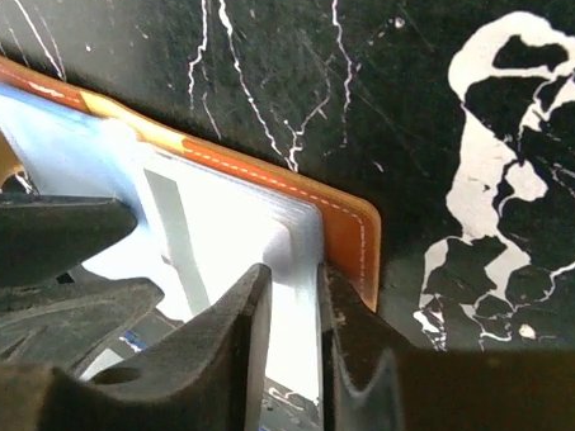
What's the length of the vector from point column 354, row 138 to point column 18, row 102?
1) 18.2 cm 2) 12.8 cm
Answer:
2)
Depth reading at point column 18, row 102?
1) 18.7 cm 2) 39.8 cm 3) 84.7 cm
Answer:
1)
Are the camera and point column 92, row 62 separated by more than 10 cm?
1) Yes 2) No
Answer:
1)
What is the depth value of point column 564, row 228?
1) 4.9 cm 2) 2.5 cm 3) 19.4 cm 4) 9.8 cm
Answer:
4)
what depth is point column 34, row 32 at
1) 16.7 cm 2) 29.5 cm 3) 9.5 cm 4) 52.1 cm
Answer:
1)
